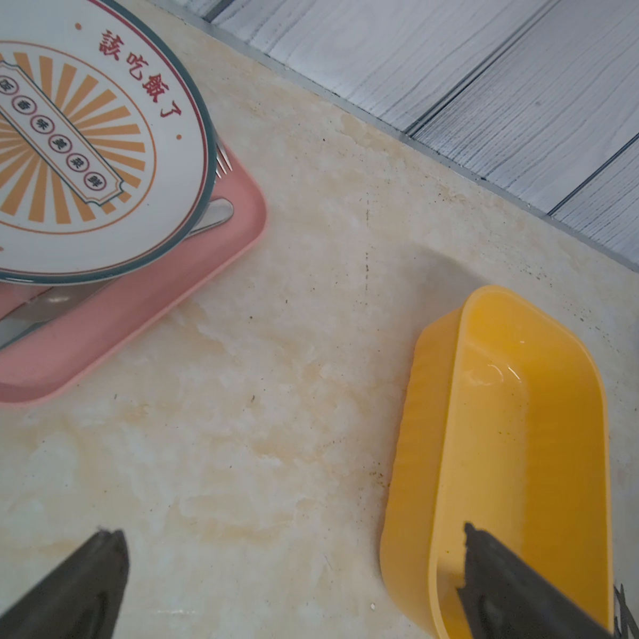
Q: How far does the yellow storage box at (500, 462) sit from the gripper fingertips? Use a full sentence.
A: The gap between the jaw tips and the yellow storage box is about 0.305 m.
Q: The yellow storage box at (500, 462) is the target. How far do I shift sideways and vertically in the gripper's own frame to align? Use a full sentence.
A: The in-plane displacement from the gripper axis to the yellow storage box at (500, 462) amounts to 0.199 m to the right and 0.152 m down.
